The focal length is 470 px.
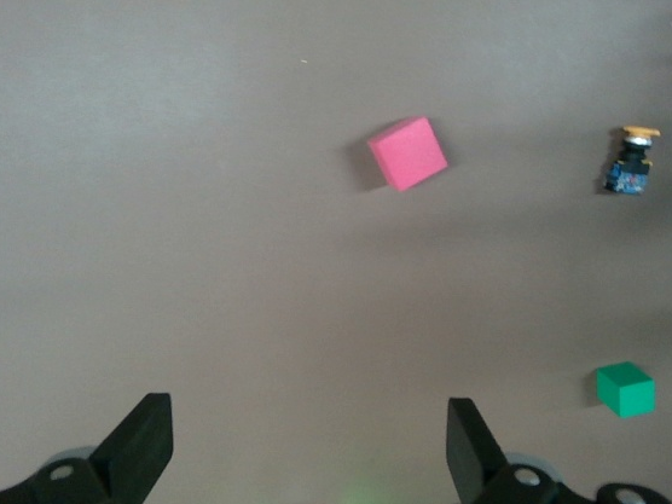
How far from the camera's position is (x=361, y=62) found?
0.523m

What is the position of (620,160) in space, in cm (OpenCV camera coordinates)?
(34.9, -11.3, 56.7)

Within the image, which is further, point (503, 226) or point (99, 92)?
point (503, 226)

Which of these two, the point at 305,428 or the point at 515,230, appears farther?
the point at 305,428

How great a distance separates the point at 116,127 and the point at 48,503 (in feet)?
1.645

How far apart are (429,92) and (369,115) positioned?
0.075 m

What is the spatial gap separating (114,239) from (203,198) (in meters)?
0.118

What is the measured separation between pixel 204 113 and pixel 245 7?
0.395 feet

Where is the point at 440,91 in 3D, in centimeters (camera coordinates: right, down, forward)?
(12.1, -18.6, 53.9)

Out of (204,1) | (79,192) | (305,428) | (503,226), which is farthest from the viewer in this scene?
(305,428)

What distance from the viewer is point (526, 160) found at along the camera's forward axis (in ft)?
1.874

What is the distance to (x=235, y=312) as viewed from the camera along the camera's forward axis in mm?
593

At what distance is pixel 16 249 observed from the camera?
0.547 meters

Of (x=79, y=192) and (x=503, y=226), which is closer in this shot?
(x=79, y=192)

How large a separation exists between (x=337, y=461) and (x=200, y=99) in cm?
51.4

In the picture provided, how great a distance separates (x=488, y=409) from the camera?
665 mm

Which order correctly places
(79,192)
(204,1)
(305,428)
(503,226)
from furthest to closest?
1. (305,428)
2. (503,226)
3. (79,192)
4. (204,1)

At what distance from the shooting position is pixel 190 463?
2.130 ft

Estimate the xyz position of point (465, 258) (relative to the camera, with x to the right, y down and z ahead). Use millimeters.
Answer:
(166, 8, 599)

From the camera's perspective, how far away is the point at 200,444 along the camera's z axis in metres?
0.642

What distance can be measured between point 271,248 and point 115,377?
0.266 metres

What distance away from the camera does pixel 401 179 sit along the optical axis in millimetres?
504

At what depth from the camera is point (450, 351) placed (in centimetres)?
63.4
